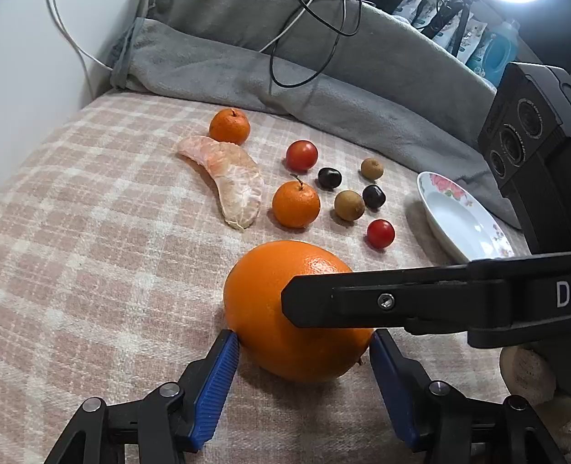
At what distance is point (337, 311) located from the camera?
0.083 m

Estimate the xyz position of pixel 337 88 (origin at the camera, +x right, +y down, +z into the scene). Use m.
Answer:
(0.066, -0.194, 0.338)

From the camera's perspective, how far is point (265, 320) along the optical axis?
4.17 inches

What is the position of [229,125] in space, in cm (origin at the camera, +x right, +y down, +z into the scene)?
(-5.4, -10.1, 24.9)

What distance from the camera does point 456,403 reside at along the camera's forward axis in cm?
5.7

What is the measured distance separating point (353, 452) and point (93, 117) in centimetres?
37.2

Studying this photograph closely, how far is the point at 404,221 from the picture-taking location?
0.940 ft

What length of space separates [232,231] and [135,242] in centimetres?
6.7

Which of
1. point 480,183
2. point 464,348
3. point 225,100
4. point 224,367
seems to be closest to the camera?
point 224,367

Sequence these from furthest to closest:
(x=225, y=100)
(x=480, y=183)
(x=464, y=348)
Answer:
(x=480, y=183) > (x=225, y=100) > (x=464, y=348)

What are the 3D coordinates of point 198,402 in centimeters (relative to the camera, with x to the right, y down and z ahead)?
(-2.7, 5.0, 6.9)

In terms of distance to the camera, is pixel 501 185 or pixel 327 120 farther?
pixel 327 120

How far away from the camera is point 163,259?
0.158 m

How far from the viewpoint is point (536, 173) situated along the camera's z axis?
0.083 meters

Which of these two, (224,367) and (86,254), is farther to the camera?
(86,254)

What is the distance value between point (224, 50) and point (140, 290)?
33.0 centimetres

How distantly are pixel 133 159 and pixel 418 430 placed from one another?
10.11 inches

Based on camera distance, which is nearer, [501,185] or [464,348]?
[501,185]

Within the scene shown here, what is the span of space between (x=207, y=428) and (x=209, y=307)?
3.30 inches

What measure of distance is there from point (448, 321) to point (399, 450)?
121 mm

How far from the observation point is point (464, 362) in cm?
17.6

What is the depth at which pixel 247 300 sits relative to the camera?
111 mm

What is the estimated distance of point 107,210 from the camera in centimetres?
16.7
